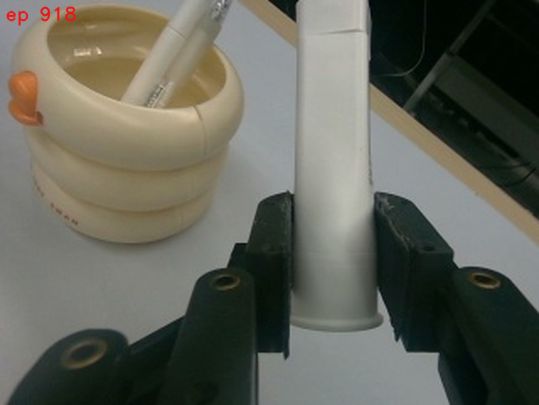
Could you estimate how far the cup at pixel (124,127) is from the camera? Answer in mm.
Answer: Looks like 152 millimeters.
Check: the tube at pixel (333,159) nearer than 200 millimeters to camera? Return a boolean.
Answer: true
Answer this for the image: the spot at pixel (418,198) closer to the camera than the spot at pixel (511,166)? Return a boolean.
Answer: true
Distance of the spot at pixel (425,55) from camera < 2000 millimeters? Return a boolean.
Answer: true
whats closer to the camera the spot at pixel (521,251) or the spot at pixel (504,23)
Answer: It looks like the spot at pixel (521,251) is nearer.
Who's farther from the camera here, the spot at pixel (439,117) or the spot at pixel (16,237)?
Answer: The spot at pixel (439,117) lies farther out.
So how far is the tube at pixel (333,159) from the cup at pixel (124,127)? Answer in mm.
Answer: Close to 101 millimeters.
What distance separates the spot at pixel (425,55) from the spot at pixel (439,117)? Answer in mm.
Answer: roughly 296 millimeters
